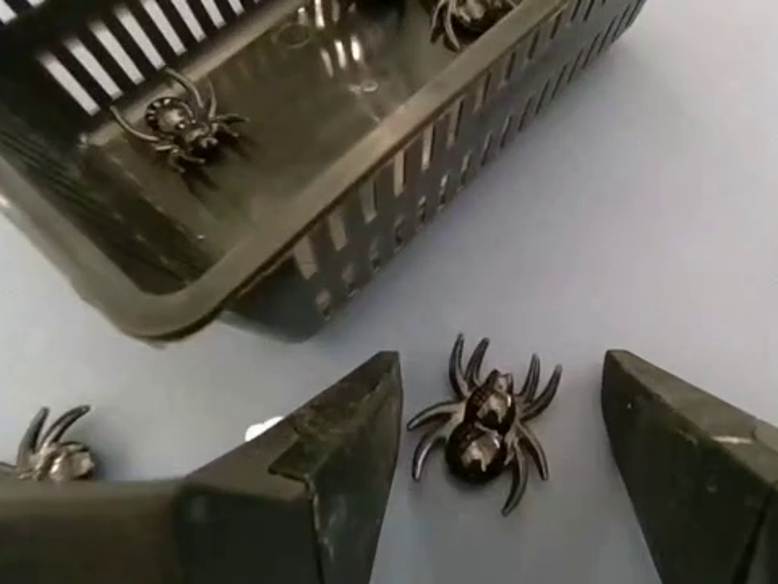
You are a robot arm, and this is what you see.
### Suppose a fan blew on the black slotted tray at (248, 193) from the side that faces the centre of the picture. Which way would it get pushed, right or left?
Left.

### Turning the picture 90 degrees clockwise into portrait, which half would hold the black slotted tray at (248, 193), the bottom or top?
Top.

